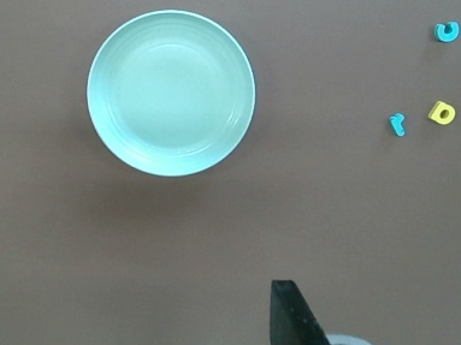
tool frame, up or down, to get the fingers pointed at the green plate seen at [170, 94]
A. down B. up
B
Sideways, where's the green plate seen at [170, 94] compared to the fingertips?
1.7 cm to the right
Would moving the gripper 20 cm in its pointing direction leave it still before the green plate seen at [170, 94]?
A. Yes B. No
A
